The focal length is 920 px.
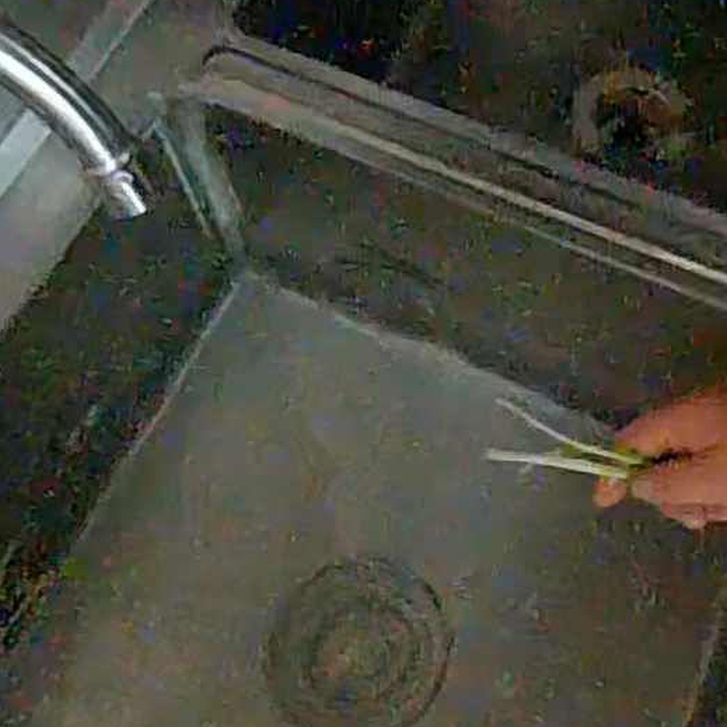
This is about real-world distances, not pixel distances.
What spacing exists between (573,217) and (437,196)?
0.08 meters

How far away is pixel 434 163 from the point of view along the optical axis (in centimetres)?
52.7

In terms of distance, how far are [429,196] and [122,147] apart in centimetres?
25.7

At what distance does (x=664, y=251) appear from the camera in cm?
49.4

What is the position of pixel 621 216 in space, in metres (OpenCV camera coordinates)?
(0.144, -0.081, 0.504)

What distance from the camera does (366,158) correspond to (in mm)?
540

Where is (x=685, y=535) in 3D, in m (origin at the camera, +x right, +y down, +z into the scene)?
(0.168, 0.089, 0.468)

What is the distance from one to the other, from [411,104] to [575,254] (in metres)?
0.14

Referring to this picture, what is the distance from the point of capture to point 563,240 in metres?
0.51

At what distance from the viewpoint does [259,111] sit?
21.82 inches

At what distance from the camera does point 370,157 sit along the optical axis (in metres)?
0.54

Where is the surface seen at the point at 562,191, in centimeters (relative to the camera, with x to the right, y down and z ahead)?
(11.3, -9.7, 51.5)

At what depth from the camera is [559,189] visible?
516mm

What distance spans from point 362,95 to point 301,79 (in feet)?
0.13

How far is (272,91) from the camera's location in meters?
0.55

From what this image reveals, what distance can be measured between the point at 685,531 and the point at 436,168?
0.793 ft

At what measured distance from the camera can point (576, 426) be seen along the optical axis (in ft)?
1.62
